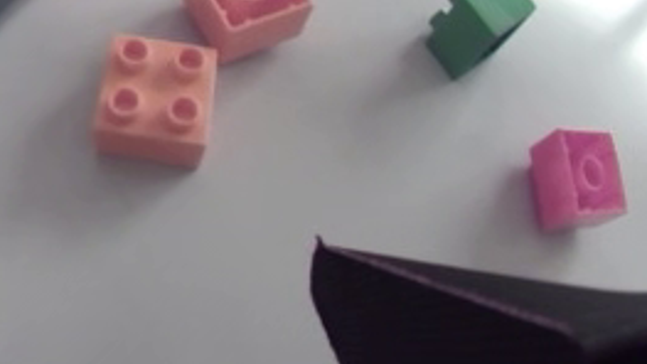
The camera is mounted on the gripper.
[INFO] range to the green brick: 7.3 inches
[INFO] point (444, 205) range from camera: 7.5 inches
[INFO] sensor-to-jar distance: jar not visible
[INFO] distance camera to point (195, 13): 6.9 inches
